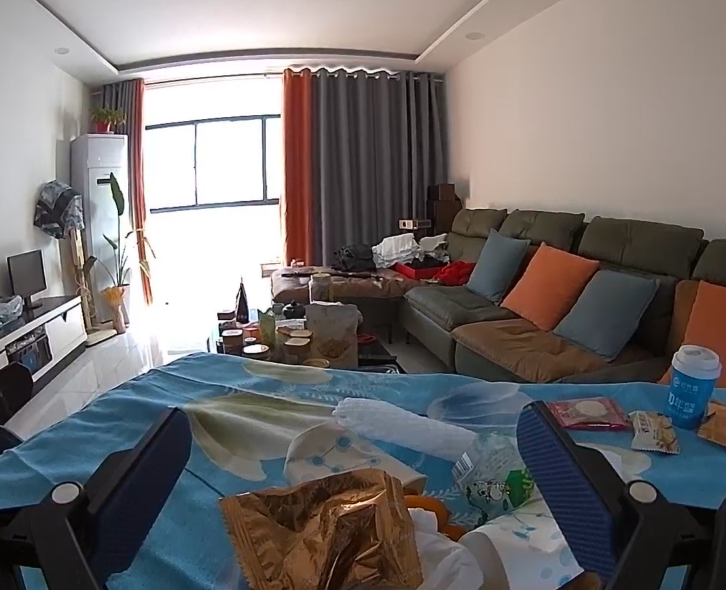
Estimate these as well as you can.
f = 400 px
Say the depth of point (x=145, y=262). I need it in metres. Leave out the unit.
3.441
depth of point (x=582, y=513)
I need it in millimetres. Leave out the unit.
66
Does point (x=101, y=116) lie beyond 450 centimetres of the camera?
no
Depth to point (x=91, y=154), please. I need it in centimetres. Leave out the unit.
282.6
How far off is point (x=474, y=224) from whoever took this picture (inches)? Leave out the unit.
114.6
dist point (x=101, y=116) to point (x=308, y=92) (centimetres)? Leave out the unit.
203.5
